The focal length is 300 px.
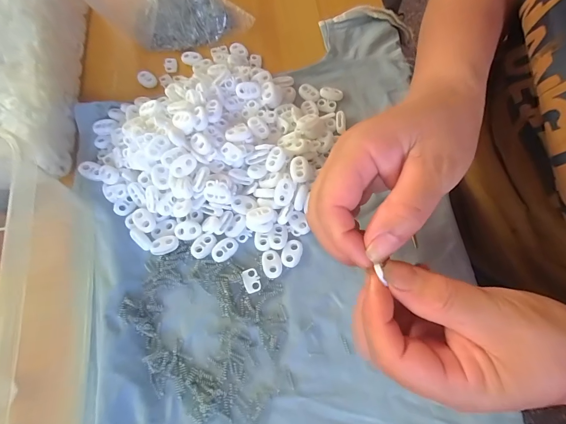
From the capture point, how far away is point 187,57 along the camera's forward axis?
32.0cm

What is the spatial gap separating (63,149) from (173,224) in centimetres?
12.9

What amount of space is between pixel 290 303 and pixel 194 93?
197mm

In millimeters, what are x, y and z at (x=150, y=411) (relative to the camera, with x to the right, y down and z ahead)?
(-89, 135, 206)

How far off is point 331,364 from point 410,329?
68 millimetres

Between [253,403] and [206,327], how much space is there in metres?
0.061

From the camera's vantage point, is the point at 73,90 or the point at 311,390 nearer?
the point at 311,390

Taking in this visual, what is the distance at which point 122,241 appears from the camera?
0.250 metres

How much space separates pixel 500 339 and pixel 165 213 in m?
0.232

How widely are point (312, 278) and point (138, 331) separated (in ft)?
0.445

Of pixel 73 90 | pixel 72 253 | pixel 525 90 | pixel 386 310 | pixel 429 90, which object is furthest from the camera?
pixel 73 90

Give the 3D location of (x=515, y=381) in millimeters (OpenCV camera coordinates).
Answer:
(105, 77, 137)

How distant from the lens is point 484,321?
0.465 feet

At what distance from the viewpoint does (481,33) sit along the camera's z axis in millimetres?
216

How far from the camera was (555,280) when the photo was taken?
0.233m

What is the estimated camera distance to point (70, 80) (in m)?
0.296

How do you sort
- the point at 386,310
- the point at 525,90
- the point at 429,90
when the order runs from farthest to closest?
the point at 525,90 → the point at 429,90 → the point at 386,310

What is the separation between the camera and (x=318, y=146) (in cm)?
26.4

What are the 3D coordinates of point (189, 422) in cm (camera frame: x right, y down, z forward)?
(-6.3, 14.2, 20.5)

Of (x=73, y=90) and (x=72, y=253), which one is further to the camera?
(x=73, y=90)

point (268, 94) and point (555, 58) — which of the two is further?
point (268, 94)

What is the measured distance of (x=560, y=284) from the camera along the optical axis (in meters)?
0.231

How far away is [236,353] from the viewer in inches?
8.61
